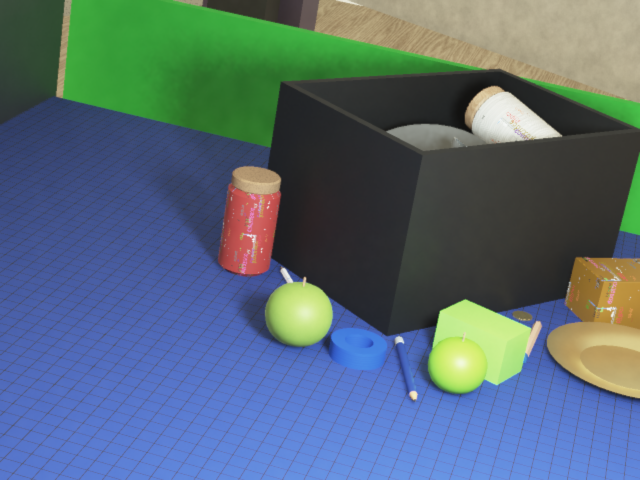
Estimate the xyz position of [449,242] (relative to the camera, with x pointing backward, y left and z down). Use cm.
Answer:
(-157.0, -14.8, 0.3)

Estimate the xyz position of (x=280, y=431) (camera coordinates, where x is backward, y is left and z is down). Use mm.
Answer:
(-1333, 38, 185)

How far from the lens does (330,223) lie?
1623 mm

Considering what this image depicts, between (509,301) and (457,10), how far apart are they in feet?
14.159

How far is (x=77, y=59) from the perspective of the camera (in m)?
2.251

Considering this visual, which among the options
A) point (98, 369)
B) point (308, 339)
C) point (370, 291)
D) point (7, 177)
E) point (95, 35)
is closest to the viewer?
point (98, 369)

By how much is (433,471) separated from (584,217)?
0.522 metres

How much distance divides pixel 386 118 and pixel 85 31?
0.669 meters

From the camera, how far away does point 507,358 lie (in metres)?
1.496

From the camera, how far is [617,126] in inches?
68.47

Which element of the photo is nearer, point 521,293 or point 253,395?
point 253,395

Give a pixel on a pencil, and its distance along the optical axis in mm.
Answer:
[532,339], 1600 mm

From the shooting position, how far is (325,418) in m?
1.371

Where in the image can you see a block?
(488, 335)

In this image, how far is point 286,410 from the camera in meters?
1.373

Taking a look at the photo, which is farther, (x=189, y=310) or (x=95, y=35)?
(x=95, y=35)

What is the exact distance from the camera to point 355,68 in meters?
2.136

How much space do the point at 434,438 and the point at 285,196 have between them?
433mm

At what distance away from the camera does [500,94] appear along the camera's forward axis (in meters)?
1.723
